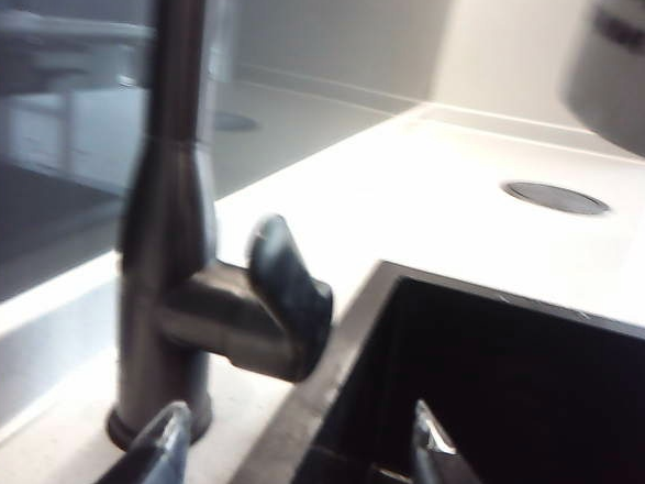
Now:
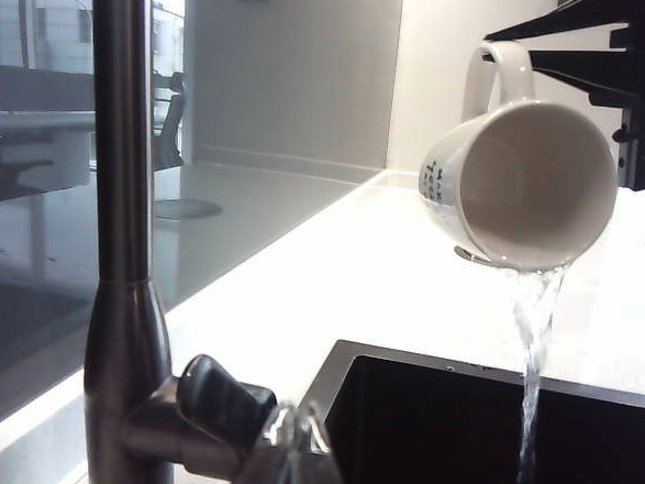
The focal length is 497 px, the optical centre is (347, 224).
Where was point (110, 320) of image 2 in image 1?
[152, 184]
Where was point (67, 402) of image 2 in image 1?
[94, 285]
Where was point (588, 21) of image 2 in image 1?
out of view
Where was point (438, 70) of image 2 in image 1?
out of view
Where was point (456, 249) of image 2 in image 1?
[498, 188]
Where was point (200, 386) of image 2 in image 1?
[273, 252]
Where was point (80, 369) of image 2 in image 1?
[109, 251]
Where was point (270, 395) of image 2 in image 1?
[329, 291]
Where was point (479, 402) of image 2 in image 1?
[526, 339]
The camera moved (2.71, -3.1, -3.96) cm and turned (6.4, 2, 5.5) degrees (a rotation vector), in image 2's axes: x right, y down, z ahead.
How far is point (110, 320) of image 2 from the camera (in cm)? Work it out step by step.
In image 1: (152, 184)
Lens distortion: small
Corrected for the turn = (152, 184) rotated by (-6.4, -2, -5.5) degrees = (132, 259)
Shift in y = 259 - 320 = -61 px
Pixels from centre = 259 - 224 = 35 px
Depth = (focal length · move down - pixels from centre · move ahead) / shift = (497 · (-3.1) - 35 · (-3.96)) / (-61) = (-1540.7 - (-138.6)) / (-61) = -1402.1 / (-61) = 23.0 cm
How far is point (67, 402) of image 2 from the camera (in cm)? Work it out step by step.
In image 1: (94, 285)
Lens distortion: small
Corrected for the turn = (94, 285) rotated by (-6.4, -2, -5.5) degrees = (76, 370)
Shift in y = 370 - 402 = -32 px
Pixels from centre = 370 - 224 = 146 px
Depth = (focal length · move down - pixels from centre · move ahead) / shift = (497 · (-3.1) - 146 · (-3.96)) / (-32) = (-1540.7 - (-578.16)) / (-32) = -962.54 / (-32) = 30.1 cm
